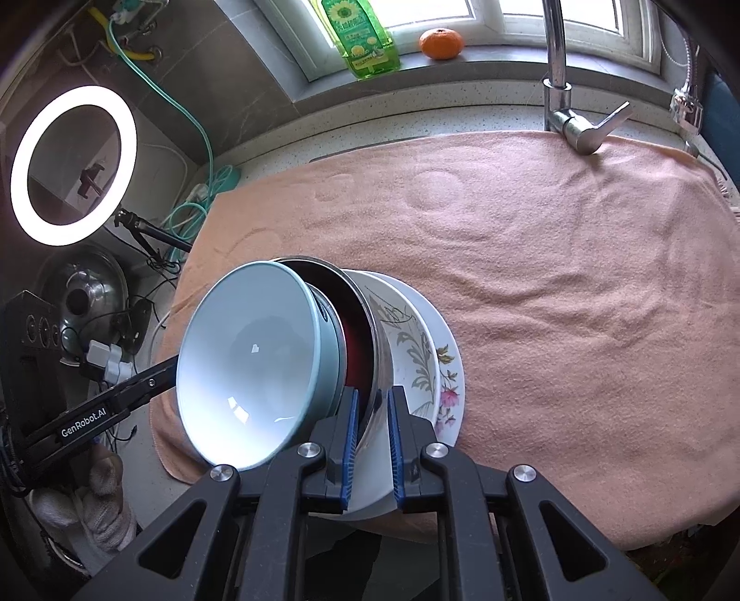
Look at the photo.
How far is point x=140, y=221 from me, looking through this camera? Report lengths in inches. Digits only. 14.9
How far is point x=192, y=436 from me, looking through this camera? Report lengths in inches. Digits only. 4.9
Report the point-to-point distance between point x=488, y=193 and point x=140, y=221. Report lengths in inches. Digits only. 22.3
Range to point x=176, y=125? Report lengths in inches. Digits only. 17.4
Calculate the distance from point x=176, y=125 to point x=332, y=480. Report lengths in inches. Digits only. 30.9
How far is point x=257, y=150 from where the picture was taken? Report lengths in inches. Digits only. 20.9
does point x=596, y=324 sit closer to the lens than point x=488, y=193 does yep
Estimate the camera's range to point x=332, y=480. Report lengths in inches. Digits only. 2.7
